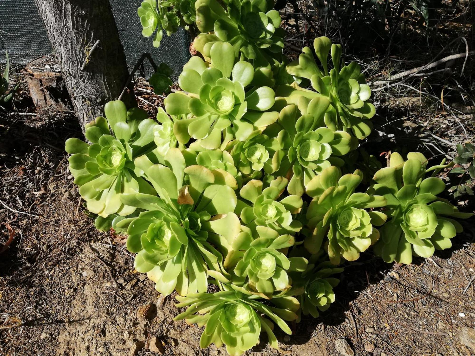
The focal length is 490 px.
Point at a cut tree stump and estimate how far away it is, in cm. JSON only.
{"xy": [47, 84], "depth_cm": 125.5}
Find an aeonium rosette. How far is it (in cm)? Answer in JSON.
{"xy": [180, 223], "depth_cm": 81.8}
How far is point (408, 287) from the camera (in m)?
0.997
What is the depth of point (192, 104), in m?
0.828
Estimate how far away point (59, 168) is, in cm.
120.7
